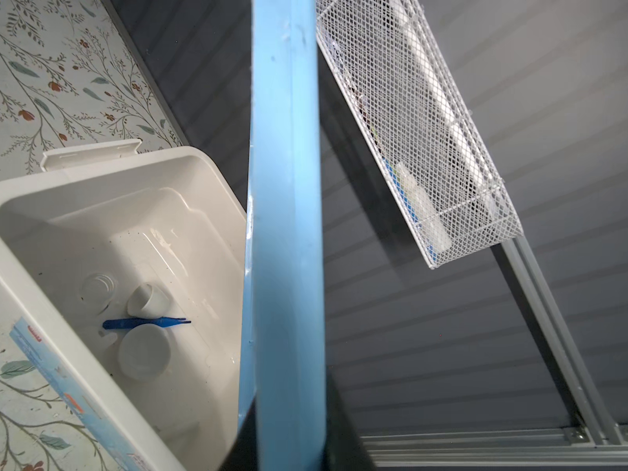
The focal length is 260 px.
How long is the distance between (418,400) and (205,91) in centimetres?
75.6

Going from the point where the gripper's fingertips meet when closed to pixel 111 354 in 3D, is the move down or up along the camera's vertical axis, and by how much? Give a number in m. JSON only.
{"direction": "down", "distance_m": 0.091}

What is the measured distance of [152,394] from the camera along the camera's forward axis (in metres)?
0.34

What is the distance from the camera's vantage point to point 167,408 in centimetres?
34.8

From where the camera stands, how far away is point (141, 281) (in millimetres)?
378

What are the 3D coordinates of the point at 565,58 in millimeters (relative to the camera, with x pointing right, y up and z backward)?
(311, 206, -342)

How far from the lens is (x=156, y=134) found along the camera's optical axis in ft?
1.64

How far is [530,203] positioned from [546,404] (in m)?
0.33

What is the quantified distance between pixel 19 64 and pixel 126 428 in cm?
48.7

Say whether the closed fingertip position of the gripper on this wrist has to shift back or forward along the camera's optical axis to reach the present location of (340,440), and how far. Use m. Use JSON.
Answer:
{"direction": "back", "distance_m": 0.032}

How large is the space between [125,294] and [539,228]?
60.0cm

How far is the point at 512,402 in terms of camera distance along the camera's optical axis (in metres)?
0.50

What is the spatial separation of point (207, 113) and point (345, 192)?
341 millimetres

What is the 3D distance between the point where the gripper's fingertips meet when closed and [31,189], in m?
0.23

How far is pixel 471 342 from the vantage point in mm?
495

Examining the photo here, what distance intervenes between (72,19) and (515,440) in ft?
3.49

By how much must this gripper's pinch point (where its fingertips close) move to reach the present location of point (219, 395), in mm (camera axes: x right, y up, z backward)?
(-143, -188, -320)

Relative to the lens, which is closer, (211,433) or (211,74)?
(211,433)

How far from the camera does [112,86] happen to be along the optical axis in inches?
18.07

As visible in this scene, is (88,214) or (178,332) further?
(178,332)

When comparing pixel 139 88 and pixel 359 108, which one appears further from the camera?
pixel 139 88

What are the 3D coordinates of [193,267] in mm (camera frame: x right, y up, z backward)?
(-196, -48, -419)

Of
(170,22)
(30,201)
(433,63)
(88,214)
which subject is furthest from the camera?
(170,22)

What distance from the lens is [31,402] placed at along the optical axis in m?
0.25

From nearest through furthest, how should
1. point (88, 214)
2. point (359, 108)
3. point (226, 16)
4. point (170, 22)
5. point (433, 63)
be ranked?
point (88, 214) < point (359, 108) < point (433, 63) < point (226, 16) < point (170, 22)

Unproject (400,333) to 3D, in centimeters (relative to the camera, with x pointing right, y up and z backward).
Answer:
(17.0, -18.3, -54.3)

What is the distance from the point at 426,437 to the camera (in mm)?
586
